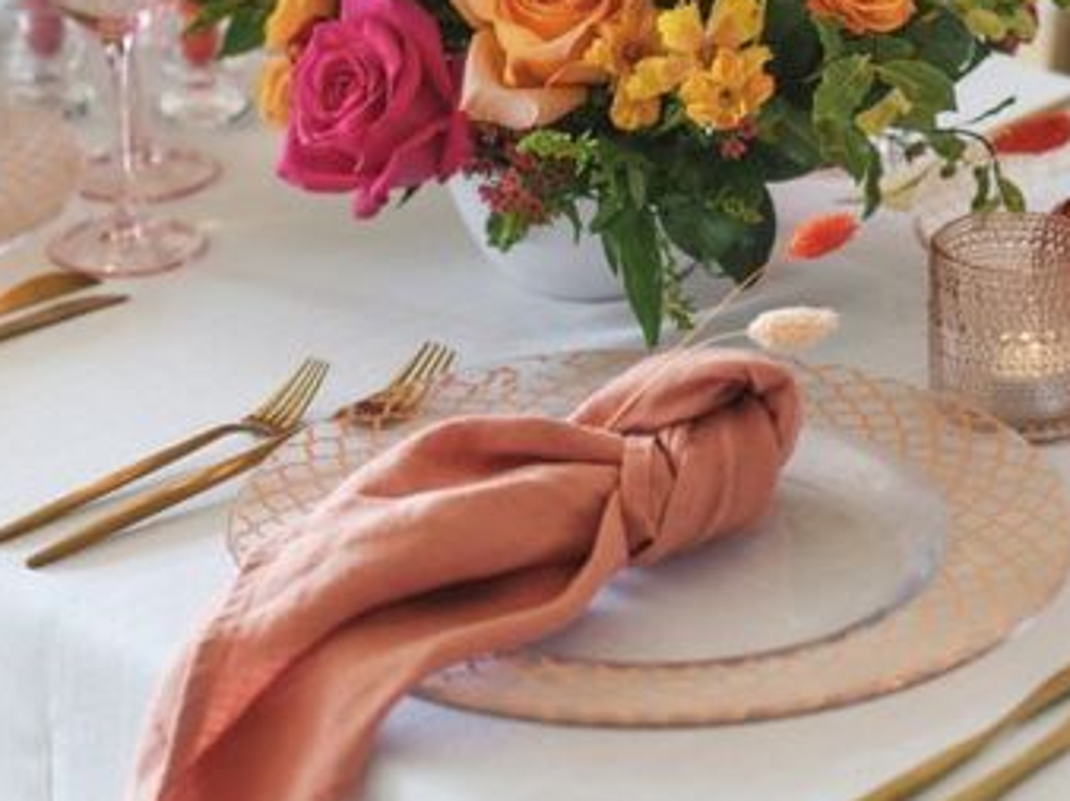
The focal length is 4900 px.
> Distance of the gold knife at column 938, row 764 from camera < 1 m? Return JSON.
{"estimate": false}
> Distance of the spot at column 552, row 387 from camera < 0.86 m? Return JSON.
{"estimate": false}
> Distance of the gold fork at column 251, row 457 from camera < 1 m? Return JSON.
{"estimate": false}
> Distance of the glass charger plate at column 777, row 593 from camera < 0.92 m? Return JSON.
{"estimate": false}
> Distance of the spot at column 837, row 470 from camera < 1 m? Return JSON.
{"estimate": false}
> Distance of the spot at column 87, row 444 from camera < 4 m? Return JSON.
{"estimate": true}
